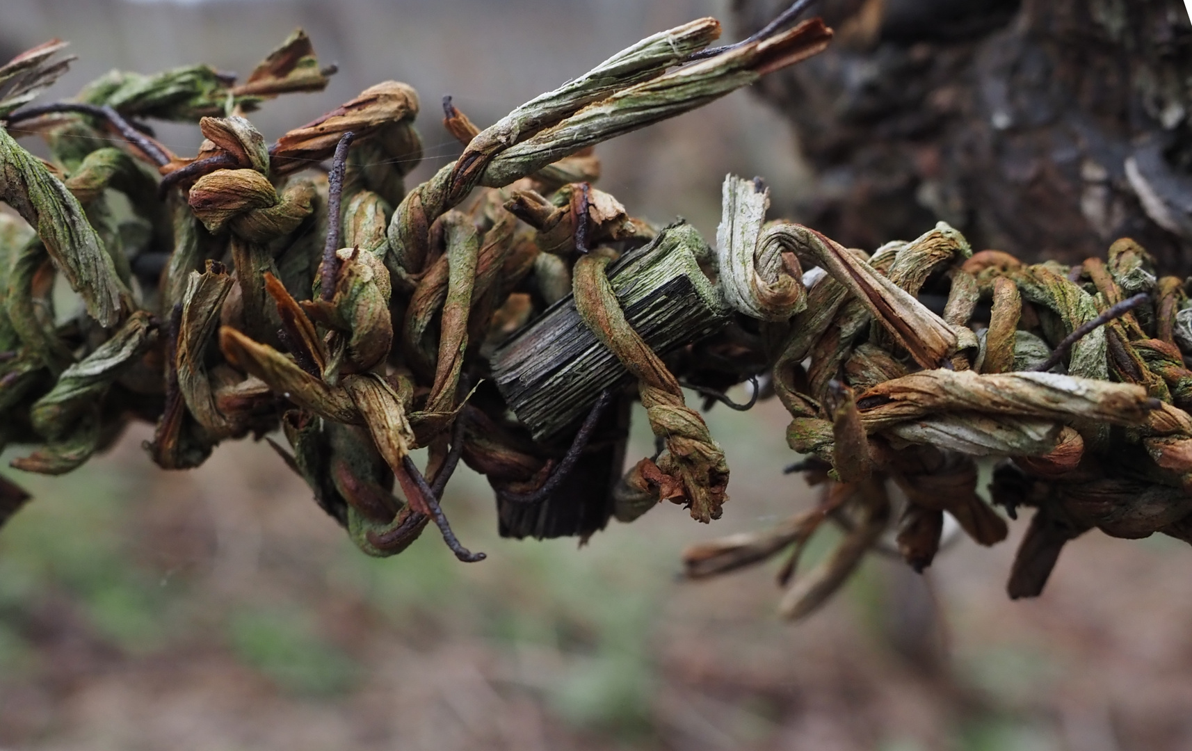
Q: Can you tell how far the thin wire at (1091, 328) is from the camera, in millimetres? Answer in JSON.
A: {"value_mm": 178}
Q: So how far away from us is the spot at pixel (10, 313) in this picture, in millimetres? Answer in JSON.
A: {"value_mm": 210}
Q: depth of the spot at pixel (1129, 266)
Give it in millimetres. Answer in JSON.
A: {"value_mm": 196}
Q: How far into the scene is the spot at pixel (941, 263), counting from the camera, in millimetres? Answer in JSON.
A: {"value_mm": 194}
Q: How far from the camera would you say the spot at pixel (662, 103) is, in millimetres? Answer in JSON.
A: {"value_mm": 173}
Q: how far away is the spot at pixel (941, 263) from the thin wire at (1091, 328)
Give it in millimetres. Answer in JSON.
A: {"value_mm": 27}
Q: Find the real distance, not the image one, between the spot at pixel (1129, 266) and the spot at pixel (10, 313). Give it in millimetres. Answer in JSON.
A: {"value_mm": 199}
